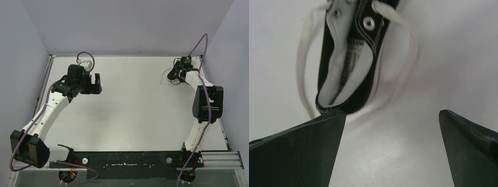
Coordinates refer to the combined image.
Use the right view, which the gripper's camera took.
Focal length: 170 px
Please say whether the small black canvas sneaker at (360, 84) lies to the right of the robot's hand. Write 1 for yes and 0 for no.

0

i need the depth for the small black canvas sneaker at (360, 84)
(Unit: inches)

7.2 inches.

